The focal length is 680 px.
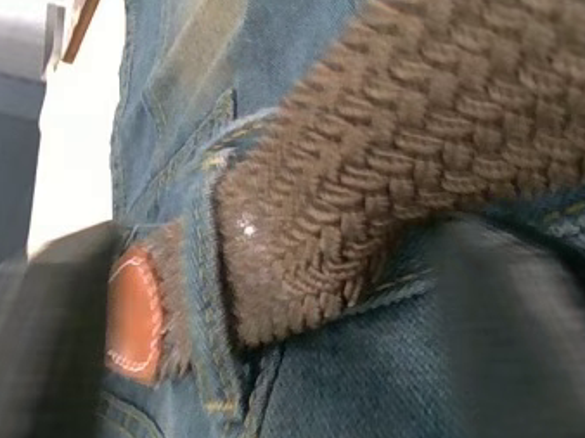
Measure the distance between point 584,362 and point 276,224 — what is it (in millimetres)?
55

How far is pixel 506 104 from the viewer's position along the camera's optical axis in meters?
0.074

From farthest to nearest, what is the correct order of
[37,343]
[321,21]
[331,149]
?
1. [321,21]
2. [331,149]
3. [37,343]

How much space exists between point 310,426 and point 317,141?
4.9 centimetres

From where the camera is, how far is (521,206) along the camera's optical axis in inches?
3.31

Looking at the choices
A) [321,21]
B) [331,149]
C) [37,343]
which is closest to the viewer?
[37,343]

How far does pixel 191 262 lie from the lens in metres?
0.131

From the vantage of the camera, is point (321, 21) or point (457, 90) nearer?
point (457, 90)

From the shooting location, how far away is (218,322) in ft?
0.409

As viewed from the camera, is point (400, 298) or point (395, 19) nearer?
point (395, 19)

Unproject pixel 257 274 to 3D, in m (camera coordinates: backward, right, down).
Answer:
(-0.117, -0.006, 0.009)

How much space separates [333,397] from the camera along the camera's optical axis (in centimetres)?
11.2

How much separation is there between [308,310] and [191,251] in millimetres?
32

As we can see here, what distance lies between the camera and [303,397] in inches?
4.57

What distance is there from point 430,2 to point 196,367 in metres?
0.084

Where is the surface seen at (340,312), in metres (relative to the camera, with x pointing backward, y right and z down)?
(-0.110, 0.007, 0.015)

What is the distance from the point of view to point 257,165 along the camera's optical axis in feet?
0.372

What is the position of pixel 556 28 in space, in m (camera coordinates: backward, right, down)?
(-0.068, 0.026, -0.019)

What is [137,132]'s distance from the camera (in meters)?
0.290

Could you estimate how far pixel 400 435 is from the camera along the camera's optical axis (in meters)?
0.100

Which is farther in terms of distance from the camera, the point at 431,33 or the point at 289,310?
the point at 289,310

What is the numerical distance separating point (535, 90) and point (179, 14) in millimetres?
210
